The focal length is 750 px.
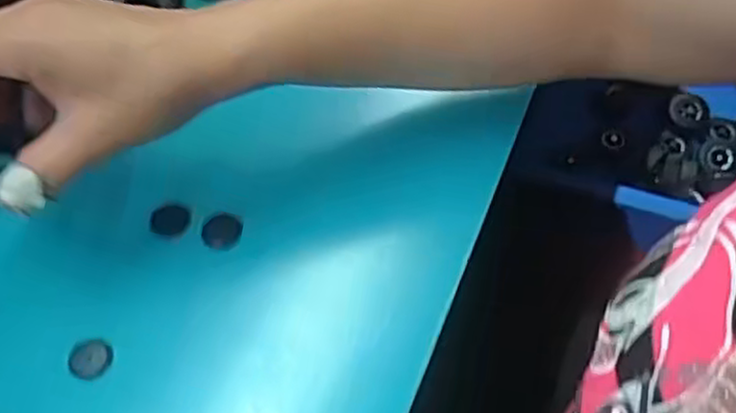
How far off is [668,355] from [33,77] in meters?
0.272

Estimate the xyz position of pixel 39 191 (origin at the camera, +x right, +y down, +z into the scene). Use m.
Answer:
(-0.149, -0.007, 0.339)

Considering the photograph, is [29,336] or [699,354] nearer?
[699,354]

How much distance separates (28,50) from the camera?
313 millimetres

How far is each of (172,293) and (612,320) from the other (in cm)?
21.7

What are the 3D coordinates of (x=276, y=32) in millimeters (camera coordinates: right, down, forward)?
(-41, -79, 336)

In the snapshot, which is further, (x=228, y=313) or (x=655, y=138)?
(x=655, y=138)

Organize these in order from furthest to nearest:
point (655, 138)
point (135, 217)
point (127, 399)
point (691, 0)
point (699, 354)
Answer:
point (655, 138)
point (135, 217)
point (127, 399)
point (691, 0)
point (699, 354)

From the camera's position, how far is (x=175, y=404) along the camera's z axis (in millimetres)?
356

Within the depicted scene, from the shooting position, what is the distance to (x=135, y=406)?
35.7 centimetres

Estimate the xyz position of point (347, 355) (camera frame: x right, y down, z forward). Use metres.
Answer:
(-0.010, 0.072, 0.358)

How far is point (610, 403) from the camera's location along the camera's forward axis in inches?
10.66

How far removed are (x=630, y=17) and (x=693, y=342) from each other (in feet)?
0.531

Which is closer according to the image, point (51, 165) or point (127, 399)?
point (51, 165)

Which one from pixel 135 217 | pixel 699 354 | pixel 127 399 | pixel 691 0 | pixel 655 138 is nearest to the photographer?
pixel 699 354

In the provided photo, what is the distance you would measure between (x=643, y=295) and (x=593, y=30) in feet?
0.448

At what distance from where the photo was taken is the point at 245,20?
1.088ft

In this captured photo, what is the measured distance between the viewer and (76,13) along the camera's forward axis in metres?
0.320

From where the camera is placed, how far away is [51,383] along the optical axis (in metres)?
0.360

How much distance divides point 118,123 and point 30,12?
2.37 inches

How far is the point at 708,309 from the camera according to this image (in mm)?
228

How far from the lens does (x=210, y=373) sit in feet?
1.184
